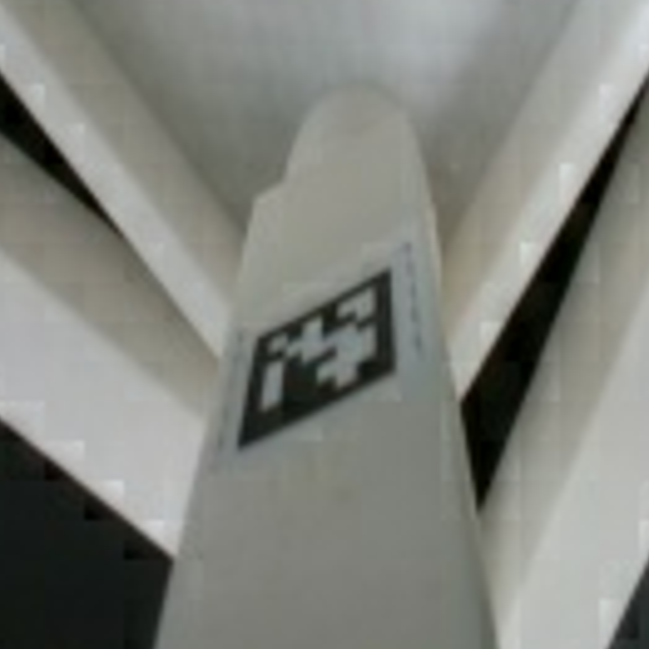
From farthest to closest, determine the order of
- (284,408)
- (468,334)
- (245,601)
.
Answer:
(468,334)
(284,408)
(245,601)

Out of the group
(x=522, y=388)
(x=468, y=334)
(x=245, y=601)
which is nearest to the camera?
(x=245, y=601)

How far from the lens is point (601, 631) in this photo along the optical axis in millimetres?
170

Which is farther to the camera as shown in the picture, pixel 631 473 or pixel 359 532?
pixel 631 473

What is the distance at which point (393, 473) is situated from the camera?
0.082 meters

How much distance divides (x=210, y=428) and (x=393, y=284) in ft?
0.091

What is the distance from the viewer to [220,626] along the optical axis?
0.075 metres

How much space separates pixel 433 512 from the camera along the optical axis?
77 millimetres

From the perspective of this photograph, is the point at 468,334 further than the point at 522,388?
No

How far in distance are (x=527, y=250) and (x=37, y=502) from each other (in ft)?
0.423

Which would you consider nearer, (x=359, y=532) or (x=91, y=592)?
(x=359, y=532)

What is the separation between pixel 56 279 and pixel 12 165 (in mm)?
25

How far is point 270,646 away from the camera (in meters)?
0.072

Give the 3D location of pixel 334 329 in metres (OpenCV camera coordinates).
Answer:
(0.001, 0.000, 0.105)

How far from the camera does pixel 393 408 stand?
0.090 metres

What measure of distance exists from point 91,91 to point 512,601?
0.107 meters

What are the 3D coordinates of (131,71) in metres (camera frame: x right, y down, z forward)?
(-0.043, -0.032, 0.173)

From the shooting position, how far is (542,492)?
172mm

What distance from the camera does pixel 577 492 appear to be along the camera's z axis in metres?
0.164

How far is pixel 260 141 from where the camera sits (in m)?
0.176

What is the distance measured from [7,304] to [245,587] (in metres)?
0.099

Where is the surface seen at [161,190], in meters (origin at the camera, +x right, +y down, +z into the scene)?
(-0.033, -0.015, 0.158)

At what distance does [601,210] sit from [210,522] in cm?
12.1
